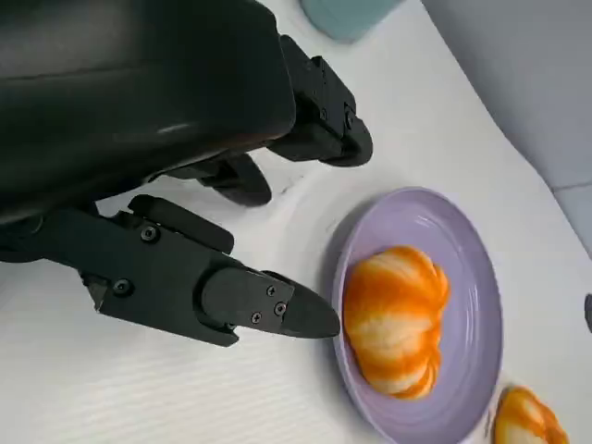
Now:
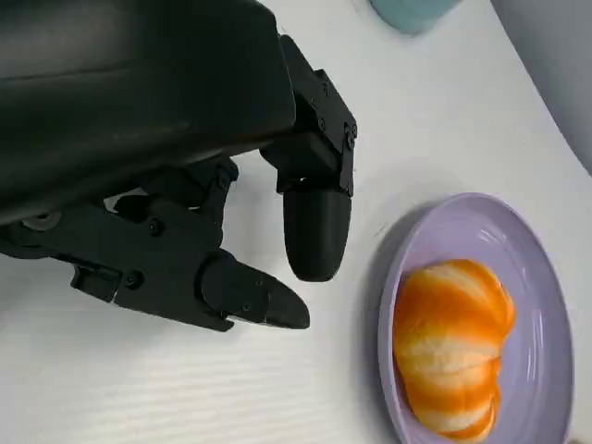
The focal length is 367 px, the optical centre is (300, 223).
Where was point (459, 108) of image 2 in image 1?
[397, 108]
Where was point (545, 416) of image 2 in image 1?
[480, 371]
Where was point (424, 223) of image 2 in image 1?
[365, 219]
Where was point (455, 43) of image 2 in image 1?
[391, 47]
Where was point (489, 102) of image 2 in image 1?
[425, 99]
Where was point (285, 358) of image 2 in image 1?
[251, 346]
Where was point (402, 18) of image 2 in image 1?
[339, 30]
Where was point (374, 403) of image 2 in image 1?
[332, 376]
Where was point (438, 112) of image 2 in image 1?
[378, 113]
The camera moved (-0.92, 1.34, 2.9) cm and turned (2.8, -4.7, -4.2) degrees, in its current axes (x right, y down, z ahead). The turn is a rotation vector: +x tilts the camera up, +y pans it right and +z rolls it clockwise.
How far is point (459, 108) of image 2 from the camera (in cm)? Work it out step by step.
Same point in image 1: (397, 108)
Lens distortion: small
Corrected for the turn = (397, 108) rotated by (-2.8, 4.7, 4.2) degrees = (436, 133)
Parallax in y = 133 - 108 = 25 px
Pixels from centre = 133 - 223 = -90 px
Depth = (focal length × move down - pixels from centre × move ahead) / parallax = (367 × 1.34 - (-90) × 2.9) / 25 = (491.78 - (-261)) / 25 = 752.78 / 25 = 30.1 cm
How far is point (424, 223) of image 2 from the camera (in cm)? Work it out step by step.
Same point in image 1: (365, 219)
Lens distortion: small
Corrected for the turn = (365, 219) rotated by (-2.8, 4.7, 4.2) degrees = (396, 243)
Parallax in x = 396 - 424 = -28 px
Pixels from centre = 396 - 300 = 96 px
Depth = (focal length × move right - pixels from centre × move ahead) / parallax = (367 × (-0.92) - 96 × 2.9) / (-28) = (-337.64 - 278.4) / (-28) = -616.04 / (-28) = 22.0 cm
